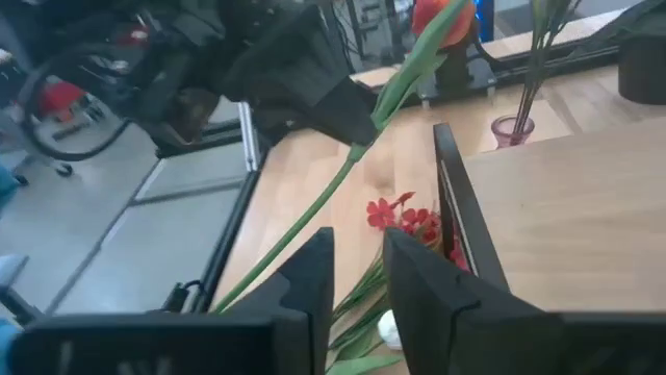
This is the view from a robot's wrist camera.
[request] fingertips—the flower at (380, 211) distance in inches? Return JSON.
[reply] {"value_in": 12.4}
